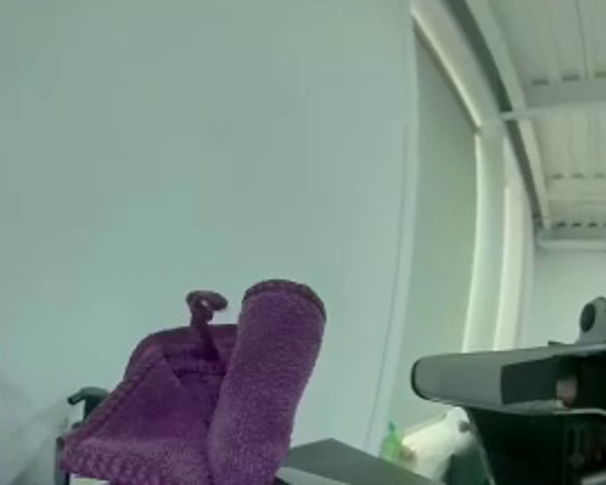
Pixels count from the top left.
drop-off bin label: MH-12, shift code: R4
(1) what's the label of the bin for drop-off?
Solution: the drop-off bin label is MH-12.
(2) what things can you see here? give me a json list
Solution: ["purple cloth", "pale wall", "white ceiling with beams", "dark object with a rounded edge", "green bottle-like object"]
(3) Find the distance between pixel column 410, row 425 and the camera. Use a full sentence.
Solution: In camera coordinates, pixel column 410, row 425 has a depth of 63.3 inches.
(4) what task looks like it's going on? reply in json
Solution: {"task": "unclear, possibly handling a purple cloth"}
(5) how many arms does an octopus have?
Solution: an octopus has eight arms.
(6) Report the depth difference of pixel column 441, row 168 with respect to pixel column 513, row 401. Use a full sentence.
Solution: The offset in depth of pixel column 441, row 168 relative to pixel column 513, row 401 is 65.1 inches.
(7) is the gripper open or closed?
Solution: can't tell from this view
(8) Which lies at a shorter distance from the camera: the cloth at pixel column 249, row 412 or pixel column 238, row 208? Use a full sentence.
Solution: Depth-wise, of the cloth at pixel column 249, row 412 and pixel column 238, row 208, the nearer is the cloth at pixel column 249, row 412.
